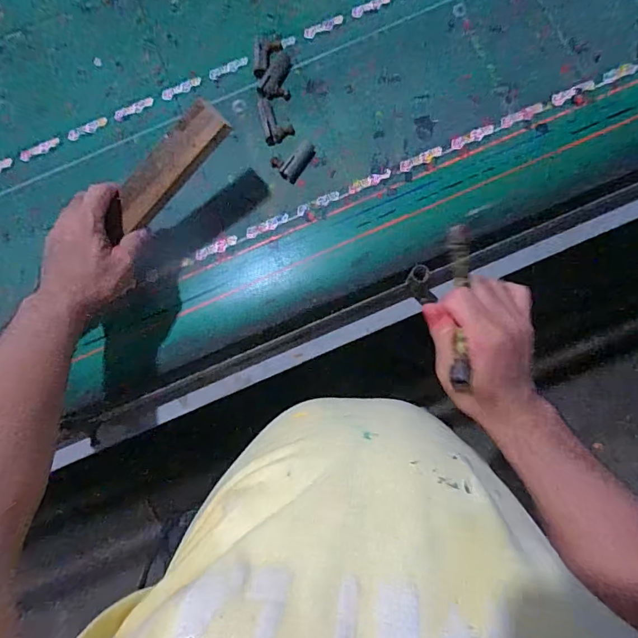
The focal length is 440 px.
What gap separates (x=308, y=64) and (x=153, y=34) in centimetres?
24.4

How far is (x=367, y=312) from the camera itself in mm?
597

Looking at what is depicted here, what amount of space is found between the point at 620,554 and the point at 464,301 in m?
0.229

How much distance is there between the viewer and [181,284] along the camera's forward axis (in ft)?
1.994

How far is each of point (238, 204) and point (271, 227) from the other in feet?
0.194

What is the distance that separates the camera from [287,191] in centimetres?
62.0

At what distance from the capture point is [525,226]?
589 mm

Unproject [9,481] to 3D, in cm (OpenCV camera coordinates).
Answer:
(-24.2, 12.7, 34.7)

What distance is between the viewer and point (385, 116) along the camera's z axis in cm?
62.6

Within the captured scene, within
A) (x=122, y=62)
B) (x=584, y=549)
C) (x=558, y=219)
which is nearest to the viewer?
(x=584, y=549)

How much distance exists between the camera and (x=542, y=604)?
0.745 ft

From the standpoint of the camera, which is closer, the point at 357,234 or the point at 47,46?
the point at 357,234

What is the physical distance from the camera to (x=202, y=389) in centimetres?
61.0

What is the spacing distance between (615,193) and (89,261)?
0.659 m

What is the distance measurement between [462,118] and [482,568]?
572 mm

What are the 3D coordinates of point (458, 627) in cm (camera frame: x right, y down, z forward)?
(6.9, 15.2, 21.9)

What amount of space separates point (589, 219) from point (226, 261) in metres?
0.498

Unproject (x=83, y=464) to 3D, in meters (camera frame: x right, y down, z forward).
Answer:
(-0.297, 0.184, 0.561)

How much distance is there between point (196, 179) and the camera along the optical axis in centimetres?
62.8

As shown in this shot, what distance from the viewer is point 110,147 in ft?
2.156

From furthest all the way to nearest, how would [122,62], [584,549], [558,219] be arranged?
[122,62] > [558,219] > [584,549]

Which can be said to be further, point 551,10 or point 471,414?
point 551,10

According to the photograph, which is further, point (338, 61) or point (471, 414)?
point (338, 61)
